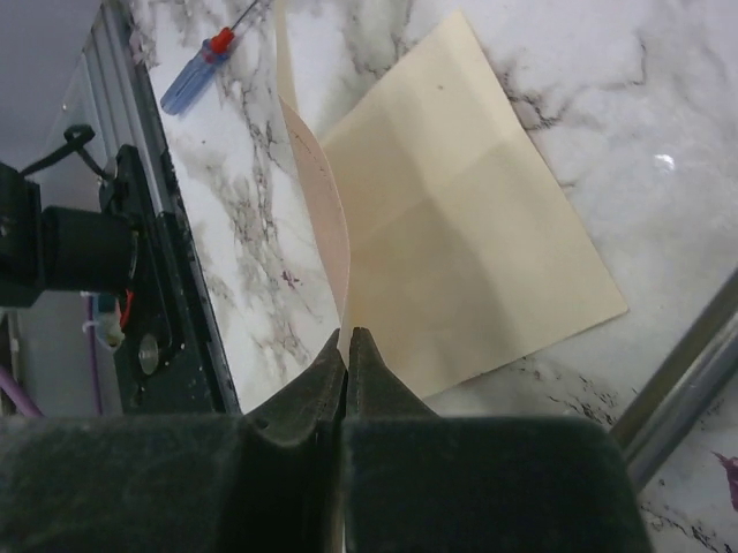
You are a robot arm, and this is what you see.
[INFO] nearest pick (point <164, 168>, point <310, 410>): point <310, 410>
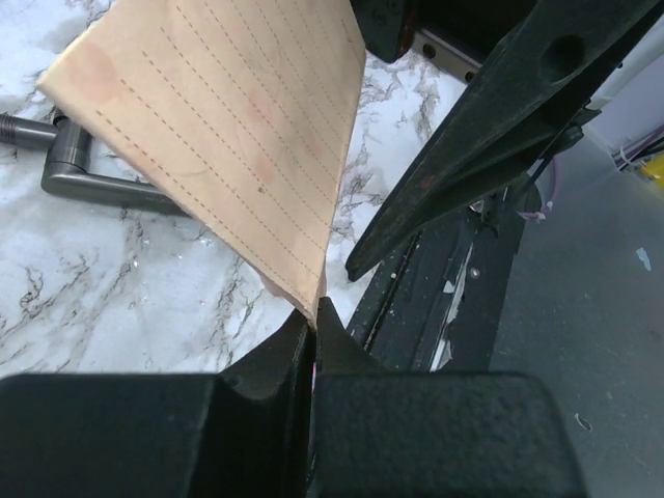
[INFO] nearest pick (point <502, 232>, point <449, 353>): point <449, 353>
